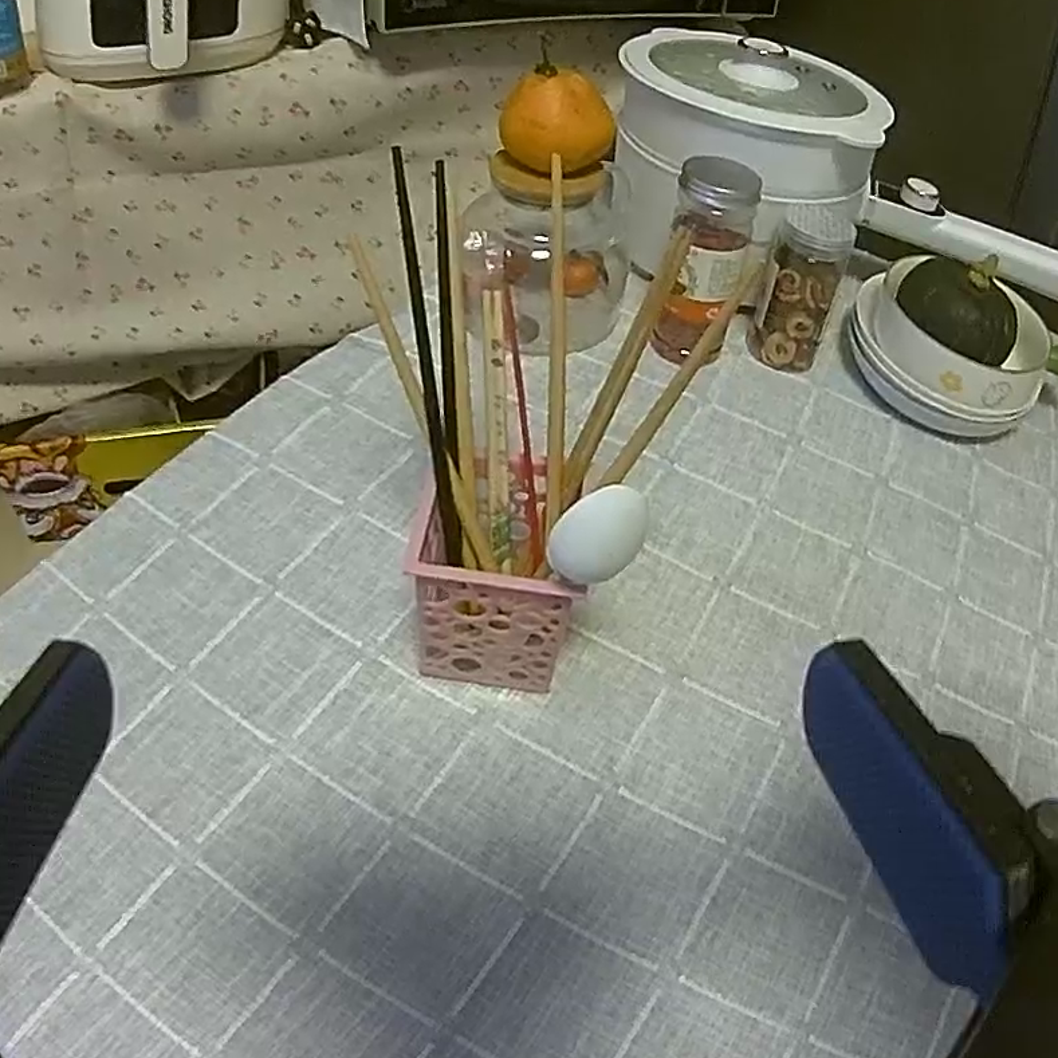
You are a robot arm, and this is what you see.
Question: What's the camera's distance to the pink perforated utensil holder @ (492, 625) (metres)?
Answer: 0.367 metres

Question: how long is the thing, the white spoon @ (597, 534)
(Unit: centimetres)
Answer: 4.6 centimetres

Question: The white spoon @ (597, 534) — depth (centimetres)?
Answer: 30.0 centimetres

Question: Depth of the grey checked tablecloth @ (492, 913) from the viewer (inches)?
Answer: 12.4 inches

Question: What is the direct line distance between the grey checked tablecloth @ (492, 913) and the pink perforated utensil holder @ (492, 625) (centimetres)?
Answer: 13.4 centimetres

